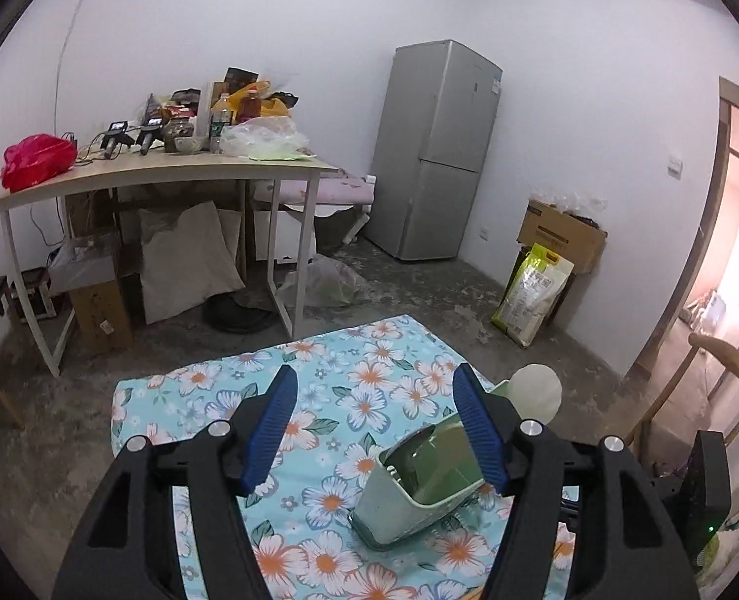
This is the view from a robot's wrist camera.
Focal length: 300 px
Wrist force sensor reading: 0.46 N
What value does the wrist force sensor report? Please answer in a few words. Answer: 0.46 N
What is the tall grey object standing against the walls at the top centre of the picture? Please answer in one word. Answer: Refrigerator
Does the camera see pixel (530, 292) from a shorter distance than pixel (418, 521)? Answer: no
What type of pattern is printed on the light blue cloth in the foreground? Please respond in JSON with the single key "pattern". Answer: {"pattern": "floral"}
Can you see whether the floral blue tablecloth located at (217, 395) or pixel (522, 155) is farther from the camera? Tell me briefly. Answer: Pixel (522, 155), it's more distant.
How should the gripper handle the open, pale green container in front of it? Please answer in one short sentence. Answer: Grip it gently by its sides and keep it steady so that nothing inside spills.
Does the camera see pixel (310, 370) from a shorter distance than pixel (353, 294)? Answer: yes
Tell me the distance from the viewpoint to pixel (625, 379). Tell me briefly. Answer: Around 1.36 metres.
